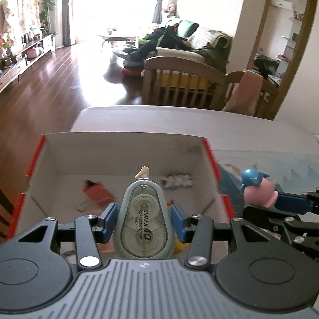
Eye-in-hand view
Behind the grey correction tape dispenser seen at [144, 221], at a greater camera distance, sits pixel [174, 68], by 0.78 metres.
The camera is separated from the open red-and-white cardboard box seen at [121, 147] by 0.31 metres.
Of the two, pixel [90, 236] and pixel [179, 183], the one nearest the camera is pixel [90, 236].
